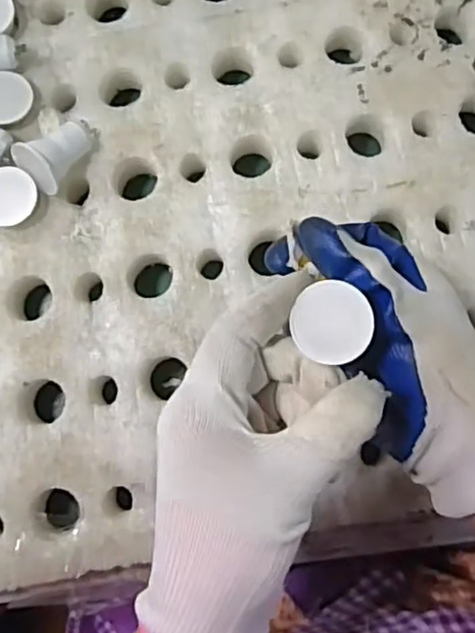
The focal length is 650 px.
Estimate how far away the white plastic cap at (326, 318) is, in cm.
27.4
